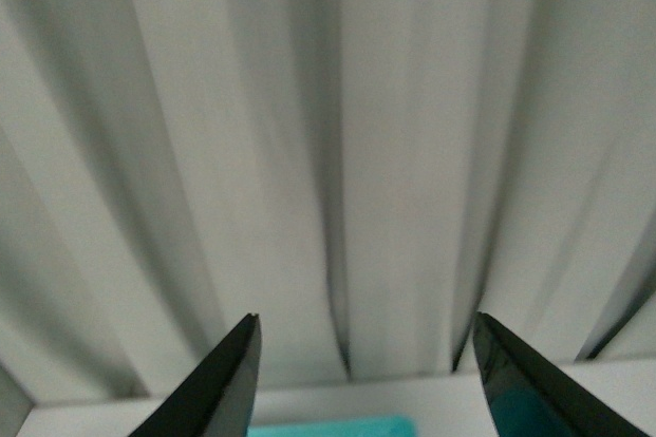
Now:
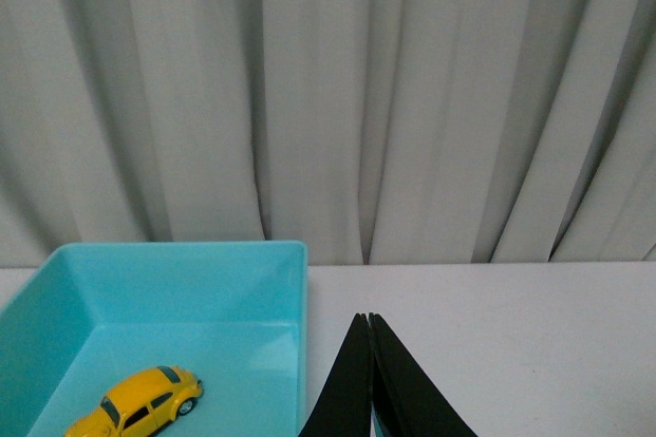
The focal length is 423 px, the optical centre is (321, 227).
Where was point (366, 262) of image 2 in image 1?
[454, 367]
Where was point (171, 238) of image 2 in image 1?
hidden
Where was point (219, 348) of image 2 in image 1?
out of view
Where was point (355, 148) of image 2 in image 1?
[454, 279]
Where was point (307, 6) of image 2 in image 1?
[407, 147]
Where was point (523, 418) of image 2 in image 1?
out of view
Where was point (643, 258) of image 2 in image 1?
out of view
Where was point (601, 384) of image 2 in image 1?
out of view
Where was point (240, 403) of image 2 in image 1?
out of view
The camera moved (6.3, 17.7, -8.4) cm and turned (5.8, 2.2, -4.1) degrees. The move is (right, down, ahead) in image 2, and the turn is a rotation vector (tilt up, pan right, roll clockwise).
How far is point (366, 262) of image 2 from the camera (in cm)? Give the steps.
Match in image 1: (454, 367)
Lens distortion: small
With the camera's turn undone = (454, 367) rotated by (-5.8, -2.2, 4.1) degrees = (429, 423)
Disparity in y = 423 - 262 = 161 px
Pixels from centre = 423 - 227 = 196 px
Depth = (focal length * move down - pixels from centre * move ahead) / disparity = (423 * 17.7 - 196 * (-8.4)) / 161 = (7487.1 - (-1646.4)) / 161 = 9133.5 / 161 = 56.7 cm
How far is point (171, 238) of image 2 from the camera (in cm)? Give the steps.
Match in image 1: hidden, so can't triangulate
Depth by eye: about 53.7 cm
